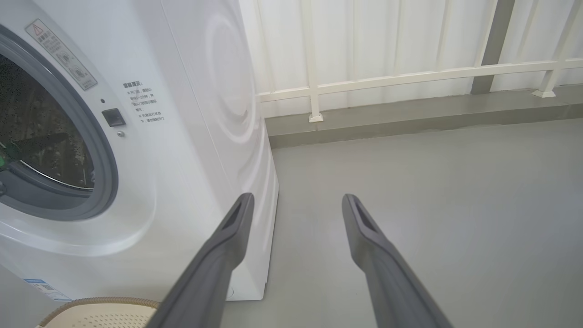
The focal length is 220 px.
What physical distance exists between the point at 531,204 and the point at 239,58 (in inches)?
36.45

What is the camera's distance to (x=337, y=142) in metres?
1.136

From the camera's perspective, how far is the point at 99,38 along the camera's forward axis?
21.4cm

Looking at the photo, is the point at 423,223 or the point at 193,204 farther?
the point at 423,223

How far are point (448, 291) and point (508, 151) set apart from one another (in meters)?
0.740

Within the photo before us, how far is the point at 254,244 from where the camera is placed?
0.484 meters

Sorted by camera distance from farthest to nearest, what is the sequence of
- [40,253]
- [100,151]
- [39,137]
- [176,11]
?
1. [39,137]
2. [40,253]
3. [100,151]
4. [176,11]

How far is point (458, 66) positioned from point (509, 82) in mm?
383

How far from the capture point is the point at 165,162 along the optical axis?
0.296m

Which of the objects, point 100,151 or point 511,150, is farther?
point 511,150

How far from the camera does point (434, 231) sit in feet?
2.037

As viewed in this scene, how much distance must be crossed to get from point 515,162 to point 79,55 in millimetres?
1215

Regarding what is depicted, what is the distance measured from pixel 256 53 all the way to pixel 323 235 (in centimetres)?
92.3

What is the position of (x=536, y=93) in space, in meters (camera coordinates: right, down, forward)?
(1.284, -0.460, 1.090)

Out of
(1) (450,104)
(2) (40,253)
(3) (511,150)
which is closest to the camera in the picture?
(2) (40,253)

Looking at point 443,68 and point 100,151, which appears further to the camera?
point 443,68

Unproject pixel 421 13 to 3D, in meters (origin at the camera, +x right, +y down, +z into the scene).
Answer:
(0.581, -0.743, 0.951)

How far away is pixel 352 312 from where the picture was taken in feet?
1.600

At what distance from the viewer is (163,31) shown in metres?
0.237

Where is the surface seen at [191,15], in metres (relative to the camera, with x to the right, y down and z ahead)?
(-0.134, -0.226, 0.297)

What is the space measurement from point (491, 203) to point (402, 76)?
725 mm

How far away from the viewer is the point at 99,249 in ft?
1.421

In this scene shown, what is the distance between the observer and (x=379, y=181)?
0.838 meters
